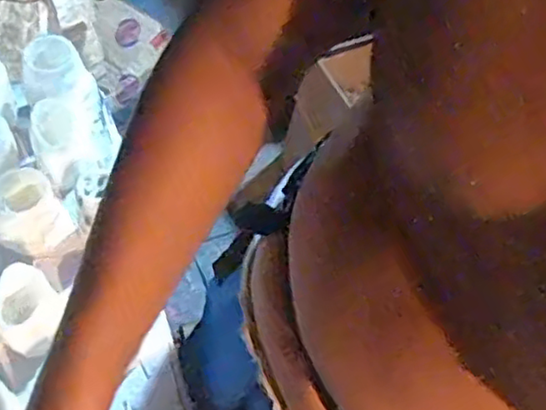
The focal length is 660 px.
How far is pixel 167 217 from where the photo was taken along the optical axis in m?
0.422

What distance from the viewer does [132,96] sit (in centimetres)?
134.7

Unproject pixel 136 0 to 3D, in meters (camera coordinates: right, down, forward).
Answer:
(-0.406, -0.605, 1.909)

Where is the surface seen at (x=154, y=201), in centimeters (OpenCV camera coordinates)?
(-7.7, -0.2, 42.1)

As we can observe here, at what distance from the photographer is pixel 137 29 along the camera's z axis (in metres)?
1.367

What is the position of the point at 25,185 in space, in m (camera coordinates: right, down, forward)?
(-0.277, -0.021, 0.710)

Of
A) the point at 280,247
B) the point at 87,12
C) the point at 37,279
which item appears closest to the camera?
the point at 280,247

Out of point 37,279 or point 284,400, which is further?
point 37,279

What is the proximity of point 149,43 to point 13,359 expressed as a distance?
83.5cm

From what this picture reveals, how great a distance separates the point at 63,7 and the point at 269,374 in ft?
3.218

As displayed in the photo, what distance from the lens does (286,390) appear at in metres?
0.485

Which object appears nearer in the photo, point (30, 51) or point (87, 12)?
point (30, 51)

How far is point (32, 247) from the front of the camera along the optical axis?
0.728 metres

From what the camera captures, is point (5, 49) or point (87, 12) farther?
point (87, 12)

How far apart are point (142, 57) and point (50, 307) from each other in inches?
31.29

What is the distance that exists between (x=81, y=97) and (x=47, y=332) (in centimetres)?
31.5

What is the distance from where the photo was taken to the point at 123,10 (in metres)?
1.401

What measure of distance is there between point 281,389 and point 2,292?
1.033 feet

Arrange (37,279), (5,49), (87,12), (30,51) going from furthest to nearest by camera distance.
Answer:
(87,12)
(5,49)
(30,51)
(37,279)

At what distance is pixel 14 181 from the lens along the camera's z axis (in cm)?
69.6

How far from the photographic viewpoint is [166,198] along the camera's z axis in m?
0.425

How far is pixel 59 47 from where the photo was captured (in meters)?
0.785

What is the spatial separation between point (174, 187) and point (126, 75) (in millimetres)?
957
